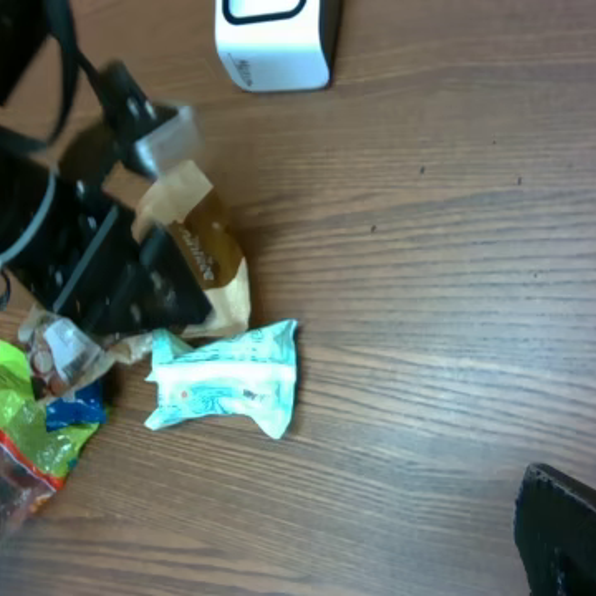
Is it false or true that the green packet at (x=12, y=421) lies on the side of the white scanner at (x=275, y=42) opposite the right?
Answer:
true
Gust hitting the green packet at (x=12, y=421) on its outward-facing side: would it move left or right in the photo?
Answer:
right
